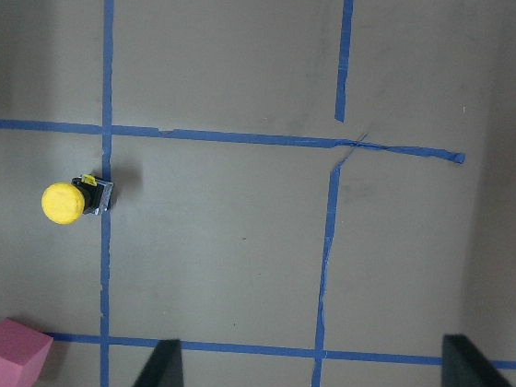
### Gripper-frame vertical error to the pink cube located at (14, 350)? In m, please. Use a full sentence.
In the tool frame, the vertical correction needed to align with the pink cube located at (14, 350) is 0.134 m down.

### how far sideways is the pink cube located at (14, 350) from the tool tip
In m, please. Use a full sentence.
The left-right offset of the pink cube located at (14, 350) with respect to the end effector is 0.287 m left.

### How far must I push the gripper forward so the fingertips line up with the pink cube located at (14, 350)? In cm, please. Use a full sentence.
The axial distance from the jaws to the pink cube located at (14, 350) is 26.5 cm.

